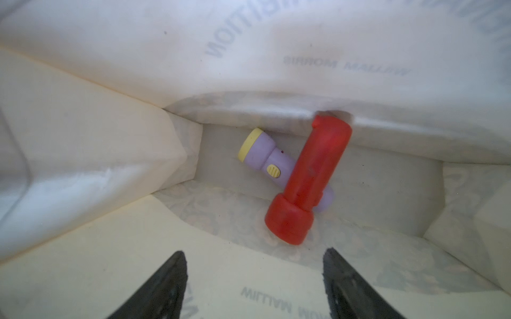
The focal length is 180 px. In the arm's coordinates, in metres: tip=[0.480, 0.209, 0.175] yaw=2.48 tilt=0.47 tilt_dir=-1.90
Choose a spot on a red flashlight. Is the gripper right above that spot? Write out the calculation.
Red flashlight: at (290, 217)
Spot straight below the gripper: (269, 209)
Offset right in the picture ≈ 0.020 m
Offset up in the picture ≈ -0.003 m
Picture right, in the arm's axes = (cos(yaw), sin(yaw)) = (cos(2.48), sin(2.48)) = (-0.789, 0.614)
Picture up, in the arm's axes = (-sin(yaw), cos(yaw)) = (-0.614, -0.789)
Move = offset right × picture right + offset up × picture up = 0.020 × (-0.789, 0.614) + (-0.003) × (-0.614, -0.789) = (-0.014, 0.015) m
New position = tip + move = (0.480, 0.209) + (-0.014, 0.015) = (0.466, 0.224) m
Distance to move = √((-0.014)² + 0.015²) = 0.021 m
Lined up (within 0.02 m)? 0.021 ≥ 0.02, so no
